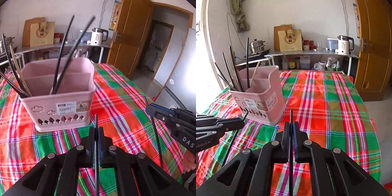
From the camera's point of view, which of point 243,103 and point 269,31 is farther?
point 269,31

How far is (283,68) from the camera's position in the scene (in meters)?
1.484

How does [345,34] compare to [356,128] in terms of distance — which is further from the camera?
[345,34]

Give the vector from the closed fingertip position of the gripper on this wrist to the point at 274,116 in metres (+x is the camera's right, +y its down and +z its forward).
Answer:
(-0.050, 0.011, 0.122)

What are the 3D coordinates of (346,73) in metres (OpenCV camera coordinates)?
(0.770, -0.359, 1.178)

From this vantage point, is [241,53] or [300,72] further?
[241,53]

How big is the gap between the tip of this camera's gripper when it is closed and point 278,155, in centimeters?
6.5

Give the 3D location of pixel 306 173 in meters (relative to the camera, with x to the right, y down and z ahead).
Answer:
(0.028, 0.153, 0.141)

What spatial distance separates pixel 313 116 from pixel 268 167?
0.754 feet

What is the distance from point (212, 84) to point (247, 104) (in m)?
1.485

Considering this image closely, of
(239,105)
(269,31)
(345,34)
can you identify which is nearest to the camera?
(239,105)

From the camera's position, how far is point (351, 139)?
0.607ft

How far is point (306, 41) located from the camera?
1.241 metres

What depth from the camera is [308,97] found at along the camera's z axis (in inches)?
13.30

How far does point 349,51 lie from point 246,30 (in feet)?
5.681

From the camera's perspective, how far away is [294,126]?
0.352 feet

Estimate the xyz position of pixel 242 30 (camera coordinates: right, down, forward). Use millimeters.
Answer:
(-919, -1255, 1173)

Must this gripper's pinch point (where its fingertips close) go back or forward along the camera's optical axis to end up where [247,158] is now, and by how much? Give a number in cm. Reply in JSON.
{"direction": "back", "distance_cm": 7.4}

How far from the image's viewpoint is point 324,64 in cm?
132.4

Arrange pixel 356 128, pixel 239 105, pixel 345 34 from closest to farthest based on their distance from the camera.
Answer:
pixel 356 128 < pixel 239 105 < pixel 345 34

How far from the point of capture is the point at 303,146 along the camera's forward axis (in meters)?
0.076

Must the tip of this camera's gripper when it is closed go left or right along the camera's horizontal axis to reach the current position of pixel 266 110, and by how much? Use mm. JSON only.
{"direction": "left", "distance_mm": 65}

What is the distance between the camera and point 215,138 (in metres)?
0.079

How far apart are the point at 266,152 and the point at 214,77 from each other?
1.579 metres

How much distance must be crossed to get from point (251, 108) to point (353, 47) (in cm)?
118.7

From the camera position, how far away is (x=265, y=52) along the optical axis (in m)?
1.241

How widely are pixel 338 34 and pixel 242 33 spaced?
1669 mm
